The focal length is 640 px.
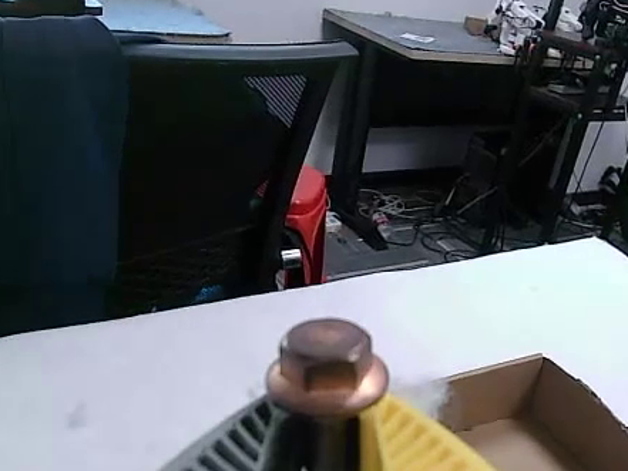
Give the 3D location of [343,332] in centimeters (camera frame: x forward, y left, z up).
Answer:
(11.0, -0.5, -1.7)

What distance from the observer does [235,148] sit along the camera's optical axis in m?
0.70

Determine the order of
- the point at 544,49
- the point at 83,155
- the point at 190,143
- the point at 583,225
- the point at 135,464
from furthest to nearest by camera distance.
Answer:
the point at 583,225
the point at 544,49
the point at 190,143
the point at 83,155
the point at 135,464

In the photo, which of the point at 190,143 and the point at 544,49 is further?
the point at 544,49

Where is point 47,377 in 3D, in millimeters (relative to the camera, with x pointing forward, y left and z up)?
(447, 179, -97)

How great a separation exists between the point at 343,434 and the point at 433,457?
18mm

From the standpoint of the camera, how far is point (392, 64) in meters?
2.29

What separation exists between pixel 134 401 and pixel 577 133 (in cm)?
194.2

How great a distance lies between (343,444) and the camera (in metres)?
0.11

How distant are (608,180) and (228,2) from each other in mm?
1836

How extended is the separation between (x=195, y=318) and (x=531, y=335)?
0.29 metres

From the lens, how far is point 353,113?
2.32m

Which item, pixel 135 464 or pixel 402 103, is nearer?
pixel 135 464

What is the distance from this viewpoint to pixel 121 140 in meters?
0.53

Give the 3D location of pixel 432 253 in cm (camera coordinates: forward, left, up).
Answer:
(226.9, -42.3, -6.6)

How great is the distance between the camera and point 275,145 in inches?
29.35

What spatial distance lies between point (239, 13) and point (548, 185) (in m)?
1.34

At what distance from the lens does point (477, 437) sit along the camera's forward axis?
42.9 cm

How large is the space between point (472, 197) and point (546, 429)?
7.434ft

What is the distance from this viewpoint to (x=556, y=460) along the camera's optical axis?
16.34 inches

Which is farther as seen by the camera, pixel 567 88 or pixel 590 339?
pixel 567 88

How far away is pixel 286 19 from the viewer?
7.337ft

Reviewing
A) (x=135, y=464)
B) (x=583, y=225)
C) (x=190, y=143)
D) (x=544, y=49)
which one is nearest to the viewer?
(x=135, y=464)
